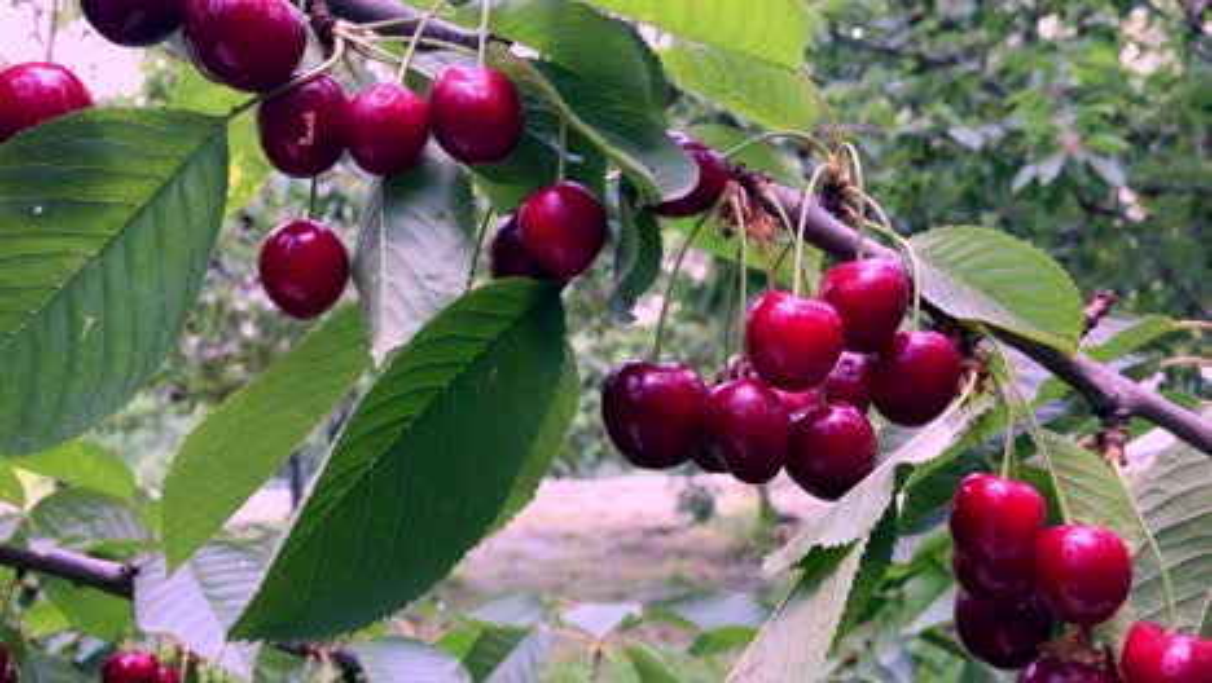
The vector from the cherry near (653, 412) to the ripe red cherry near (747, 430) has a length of 0.02 m.
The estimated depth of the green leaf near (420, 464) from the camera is 0.40 m.
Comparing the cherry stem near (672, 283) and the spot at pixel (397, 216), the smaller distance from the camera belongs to the spot at pixel (397, 216).
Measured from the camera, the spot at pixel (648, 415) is 0.42 m away.
